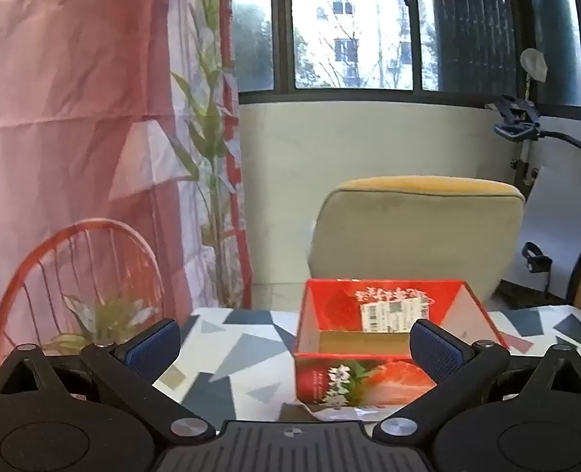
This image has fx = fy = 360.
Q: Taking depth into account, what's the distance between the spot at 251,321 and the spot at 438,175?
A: roughly 1.52 metres
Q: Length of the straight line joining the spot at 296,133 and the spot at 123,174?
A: roughly 1.40 metres
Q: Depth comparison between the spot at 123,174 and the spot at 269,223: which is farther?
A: the spot at 269,223
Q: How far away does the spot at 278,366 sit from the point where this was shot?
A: roughly 0.63 metres
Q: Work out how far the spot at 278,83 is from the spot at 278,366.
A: roughly 1.66 metres
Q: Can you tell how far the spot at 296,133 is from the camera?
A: roughly 1.83 metres
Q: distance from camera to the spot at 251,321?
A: roughly 0.78 metres
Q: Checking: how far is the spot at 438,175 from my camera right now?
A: roughly 1.86 metres
